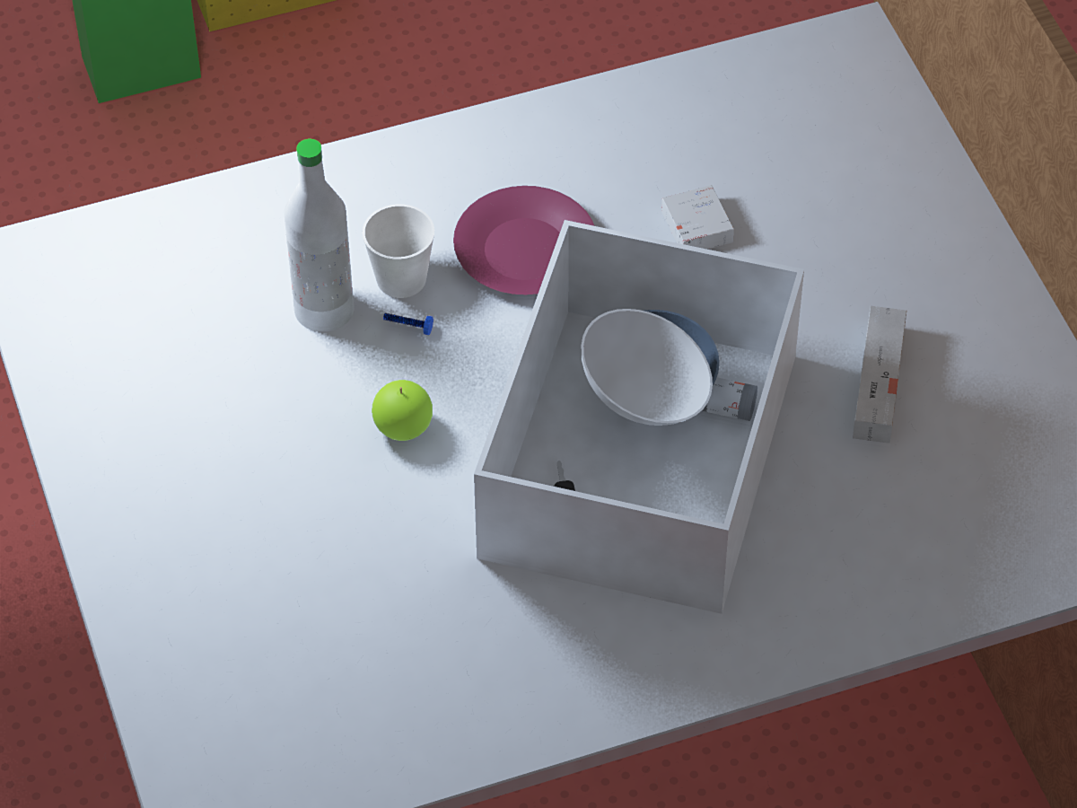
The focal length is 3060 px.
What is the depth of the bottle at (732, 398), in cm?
374.0
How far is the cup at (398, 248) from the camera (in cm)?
388.3
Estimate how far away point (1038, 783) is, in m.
4.44
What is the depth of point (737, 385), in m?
3.74
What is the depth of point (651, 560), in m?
3.55
